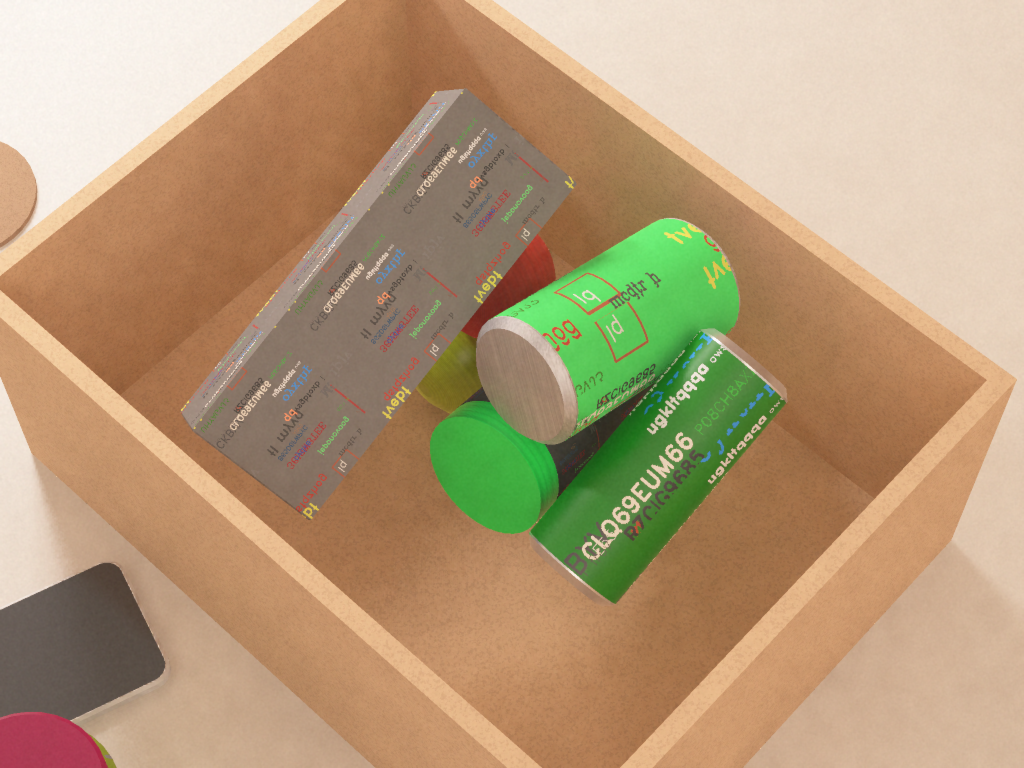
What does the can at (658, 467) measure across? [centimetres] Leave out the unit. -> 5.2
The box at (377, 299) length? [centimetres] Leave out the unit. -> 20.3
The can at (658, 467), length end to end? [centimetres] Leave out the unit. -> 13.3
